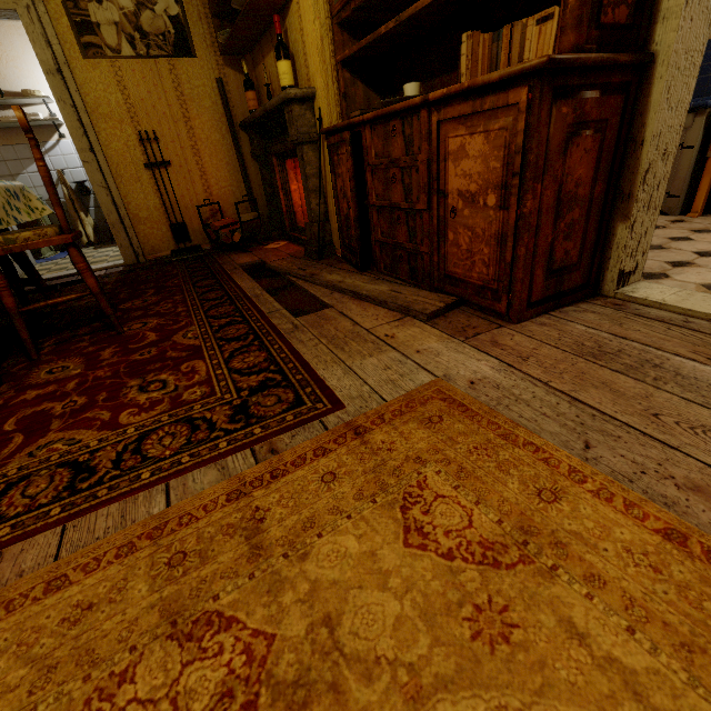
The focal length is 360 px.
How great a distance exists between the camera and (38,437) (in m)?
1.26

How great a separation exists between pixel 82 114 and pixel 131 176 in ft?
1.89

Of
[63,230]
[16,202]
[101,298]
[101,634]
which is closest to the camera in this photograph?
[101,634]

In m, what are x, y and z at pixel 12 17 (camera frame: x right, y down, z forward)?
(-2.92, -2.89, 3.03)

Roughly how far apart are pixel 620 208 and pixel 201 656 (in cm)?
212

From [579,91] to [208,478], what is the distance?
179 centimetres

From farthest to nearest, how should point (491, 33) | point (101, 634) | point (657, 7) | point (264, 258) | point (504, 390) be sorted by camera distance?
point (264, 258) → point (491, 33) → point (657, 7) → point (504, 390) → point (101, 634)

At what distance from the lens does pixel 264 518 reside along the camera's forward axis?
2.79ft

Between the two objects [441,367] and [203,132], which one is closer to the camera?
[441,367]

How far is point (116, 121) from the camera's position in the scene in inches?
136

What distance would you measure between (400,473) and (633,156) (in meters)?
1.66

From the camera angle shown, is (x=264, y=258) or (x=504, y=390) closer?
(x=504, y=390)

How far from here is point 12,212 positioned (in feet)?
7.11

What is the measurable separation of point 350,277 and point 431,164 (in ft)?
2.84

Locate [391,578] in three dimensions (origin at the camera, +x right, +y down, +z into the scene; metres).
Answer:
(0.07, 0.44, 0.70)

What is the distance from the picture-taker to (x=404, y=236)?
2176 mm

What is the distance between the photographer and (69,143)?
208 inches

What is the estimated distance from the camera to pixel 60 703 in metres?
0.58

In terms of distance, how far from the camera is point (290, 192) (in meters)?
3.93

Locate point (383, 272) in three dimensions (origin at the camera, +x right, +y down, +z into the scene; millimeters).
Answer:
(201, -587, 2521)

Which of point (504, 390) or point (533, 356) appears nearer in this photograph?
point (504, 390)

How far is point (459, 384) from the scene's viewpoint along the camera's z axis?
4.12 ft

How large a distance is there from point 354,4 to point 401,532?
2798 millimetres
